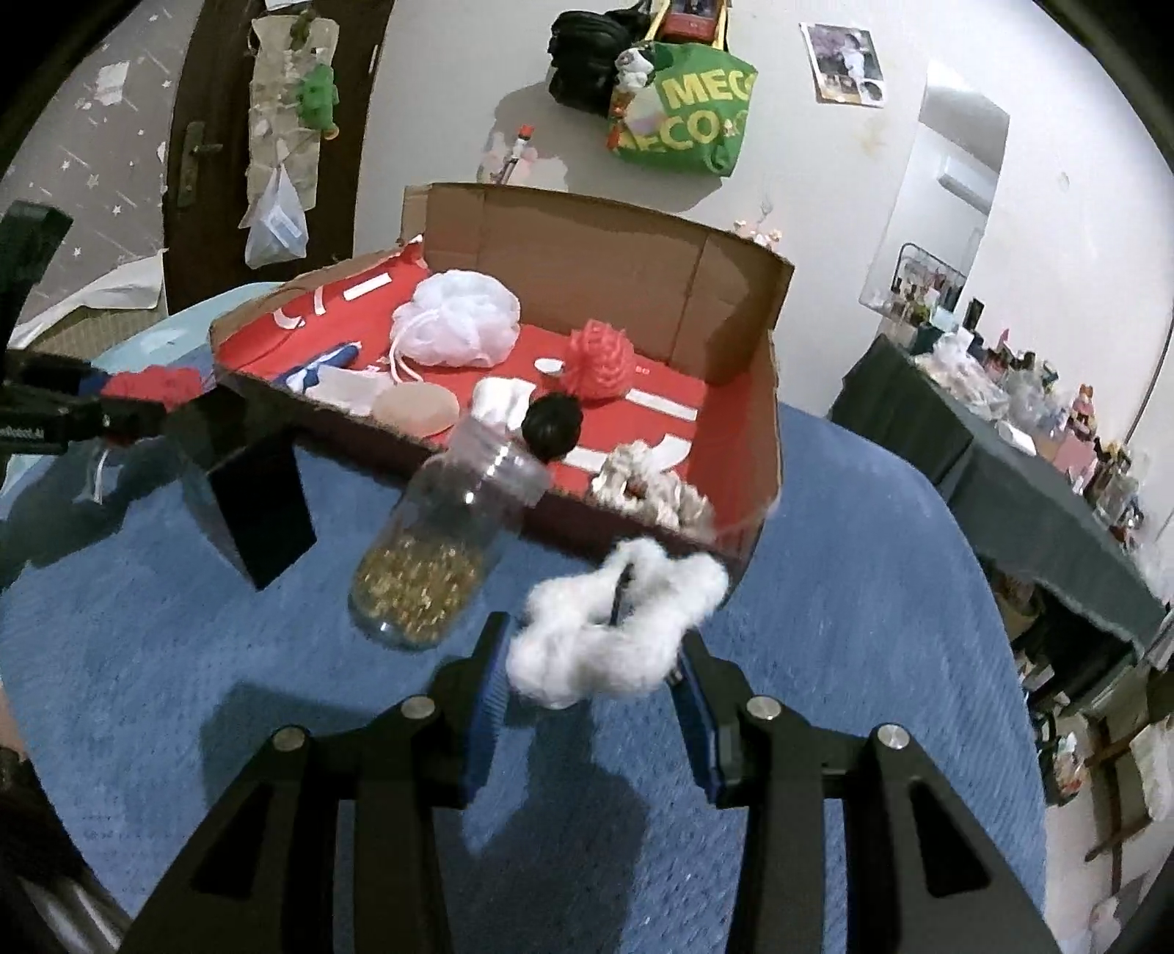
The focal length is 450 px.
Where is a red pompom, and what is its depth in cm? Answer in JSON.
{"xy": [601, 356], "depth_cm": 28.0}
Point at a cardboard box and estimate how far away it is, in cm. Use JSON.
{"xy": [695, 296], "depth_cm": 34.7}
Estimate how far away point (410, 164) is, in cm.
110.7
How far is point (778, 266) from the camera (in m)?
0.301
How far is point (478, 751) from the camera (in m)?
0.075
